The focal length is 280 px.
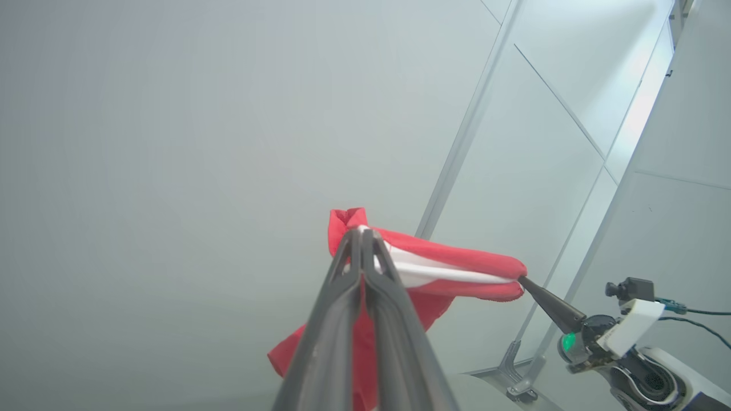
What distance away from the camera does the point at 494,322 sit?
3.732 ft

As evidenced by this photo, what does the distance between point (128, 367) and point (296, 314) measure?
0.298 metres

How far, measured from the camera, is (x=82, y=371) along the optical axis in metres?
0.424

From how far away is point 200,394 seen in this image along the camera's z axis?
54.8cm

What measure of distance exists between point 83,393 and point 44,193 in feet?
1.104

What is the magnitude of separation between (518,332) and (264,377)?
117.3cm

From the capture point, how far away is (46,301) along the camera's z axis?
0.384m

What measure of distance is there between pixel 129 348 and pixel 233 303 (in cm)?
17.1

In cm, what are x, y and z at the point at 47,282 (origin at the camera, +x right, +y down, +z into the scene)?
(-44.9, 11.9, 38.0)

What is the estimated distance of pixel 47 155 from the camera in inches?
13.68

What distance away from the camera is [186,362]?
0.515 m

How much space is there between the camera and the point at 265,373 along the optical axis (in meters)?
0.616

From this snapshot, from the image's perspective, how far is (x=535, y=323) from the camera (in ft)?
4.239

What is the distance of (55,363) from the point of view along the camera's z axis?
1.313 ft

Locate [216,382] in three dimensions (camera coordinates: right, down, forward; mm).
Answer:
(-295, 373, 560)

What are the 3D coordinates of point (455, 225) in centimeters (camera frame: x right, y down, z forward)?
(27.3, 7.8, 82.9)
